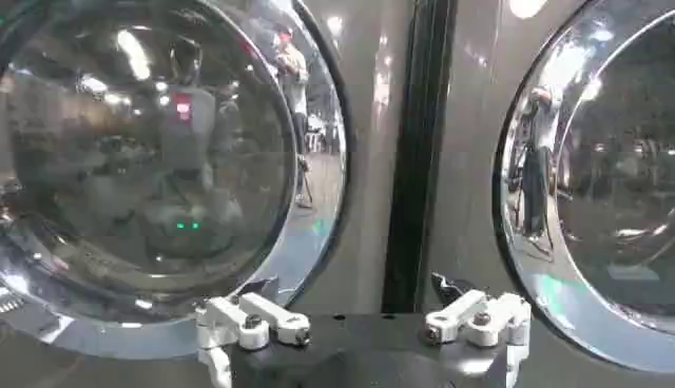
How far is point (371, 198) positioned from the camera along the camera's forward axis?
1.719 ft

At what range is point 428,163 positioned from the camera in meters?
0.514

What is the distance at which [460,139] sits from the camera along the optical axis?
49.9 cm

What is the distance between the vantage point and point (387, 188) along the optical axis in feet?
1.745
